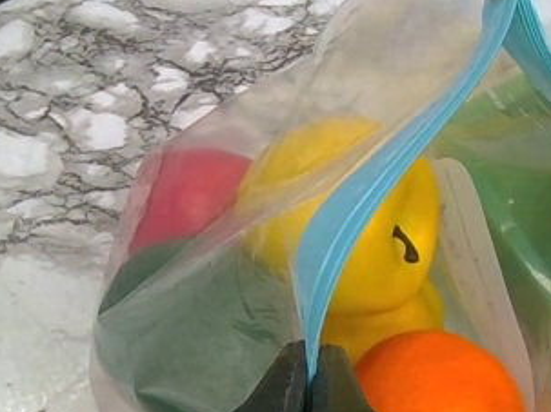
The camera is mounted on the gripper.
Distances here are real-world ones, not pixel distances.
how far is it the point at <31, 193> to the point at <248, 73>
=> 13.0 cm
what is distance between the point at <86, 35> and the point at <160, 164>
=> 9.1 cm
Who's farther from the camera here, the point at <40, 394> or the point at <406, 371>?
=> The point at <40, 394>
How much further away from here is the point at <248, 73> than the point at <388, 244>?
=> 15.4 cm
What distance separates the point at <31, 193> from the camera?
=> 37.3 cm
How far does the camera sit from the point at <86, 35>?
=> 40.4 cm
I'd like the distance from the camera to the point at <160, 164>.
=> 36.7 cm
Distance, the point at <40, 394> to the point at <388, 244>?
=> 19.1 cm
